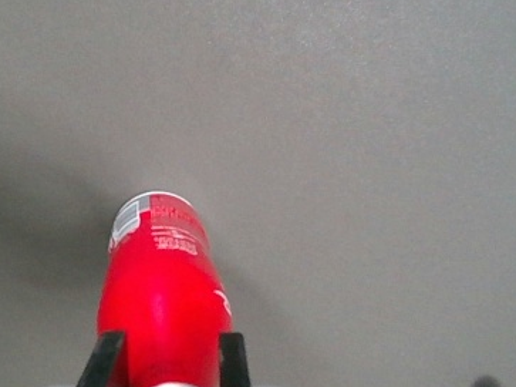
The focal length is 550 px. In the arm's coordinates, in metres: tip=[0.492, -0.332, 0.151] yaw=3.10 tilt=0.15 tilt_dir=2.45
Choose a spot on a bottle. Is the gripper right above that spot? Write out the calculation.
Bottle: pixel (158, 288)
Going straight down, the gripper lands at: (165, 362)
Offset right in the picture ≈ 0.000 m
Offset up in the picture ≈ 0.008 m
Picture right, in the arm's axes = (cos(yaw), sin(yaw)) = (cos(3.10), sin(3.10)) = (-0.999, 0.042)
Picture up, in the arm's axes = (-sin(yaw), cos(yaw)) = (-0.042, -0.999)
Move = offset right · picture right + offset up · picture up = 0.000 · (-0.999, 0.042) + 0.008 · (-0.042, -0.999) = (0.000, -0.008) m
New position = tip + move = (0.492, -0.332) + (0.000, -0.008) = (0.492, -0.340) m
Distance to move = √(0.000² + (-0.008)²) = 0.008 m
Lined up (within 0.02 m)? 0.008 < 0.02, so yes
